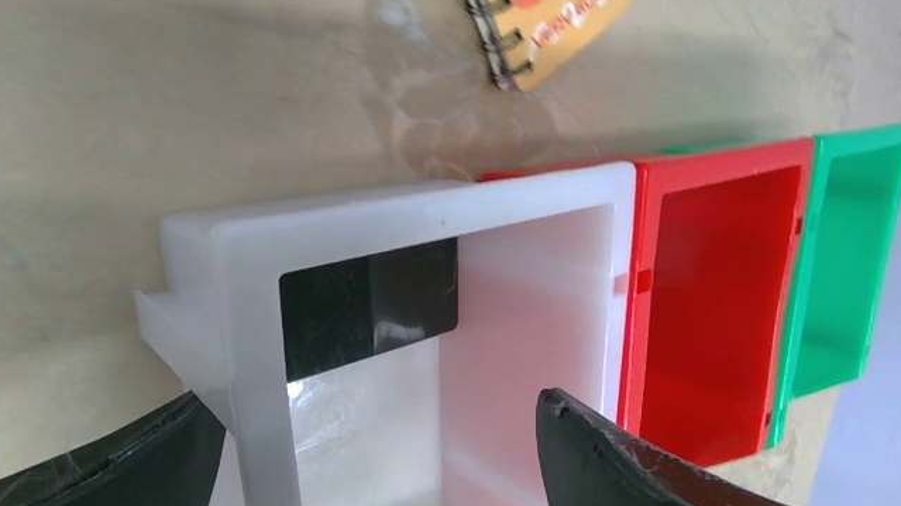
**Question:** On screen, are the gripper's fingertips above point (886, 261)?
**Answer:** no

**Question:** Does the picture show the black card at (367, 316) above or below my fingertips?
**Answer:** above

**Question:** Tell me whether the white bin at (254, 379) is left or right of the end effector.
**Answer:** left

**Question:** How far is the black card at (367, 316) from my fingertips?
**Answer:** 2.3 inches

